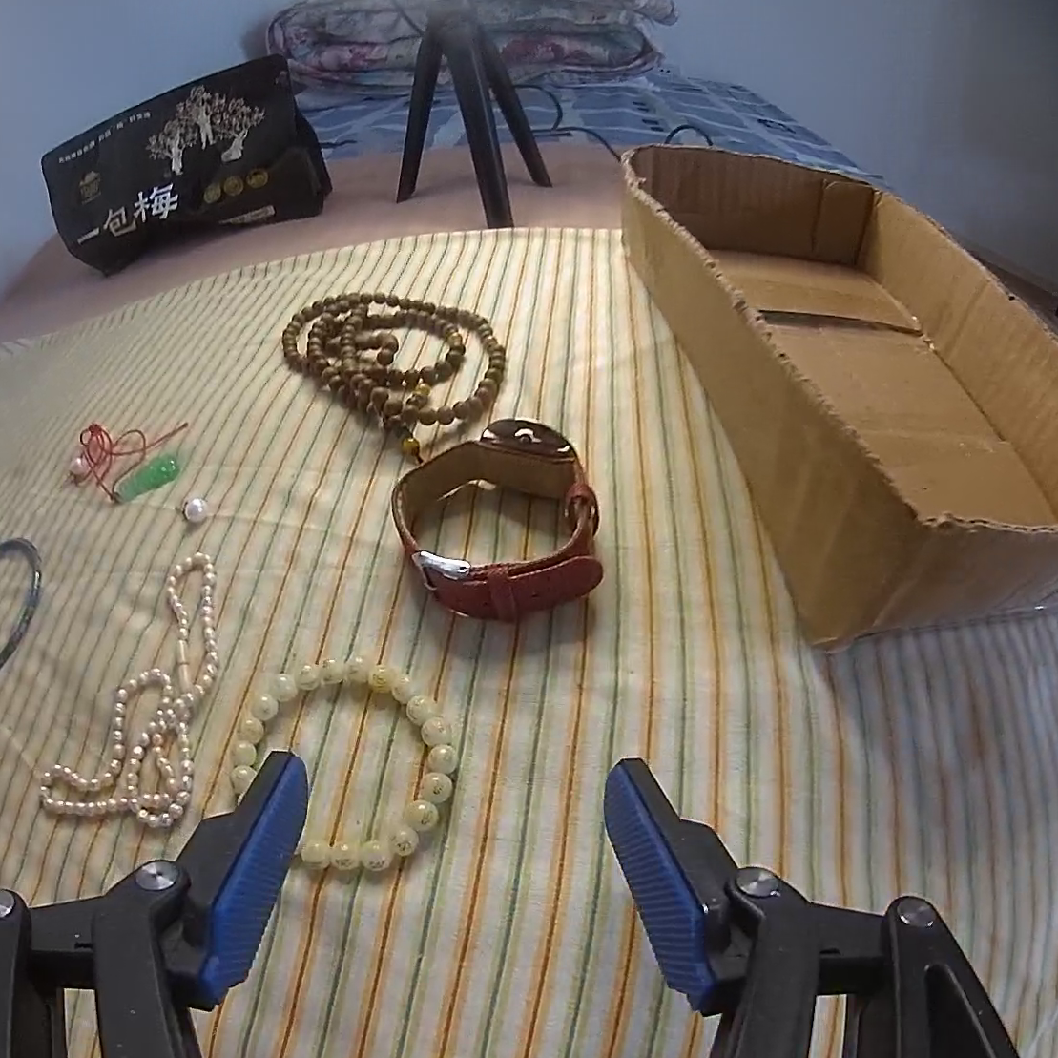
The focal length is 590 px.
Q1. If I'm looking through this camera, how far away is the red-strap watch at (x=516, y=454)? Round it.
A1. roughly 7 inches

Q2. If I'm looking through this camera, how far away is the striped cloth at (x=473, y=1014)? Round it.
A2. roughly 4 inches

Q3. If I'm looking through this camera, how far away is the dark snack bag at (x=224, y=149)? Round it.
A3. roughly 13 inches

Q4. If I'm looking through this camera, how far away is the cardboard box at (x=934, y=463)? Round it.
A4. roughly 6 inches

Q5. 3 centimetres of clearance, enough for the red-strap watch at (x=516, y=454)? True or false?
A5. false

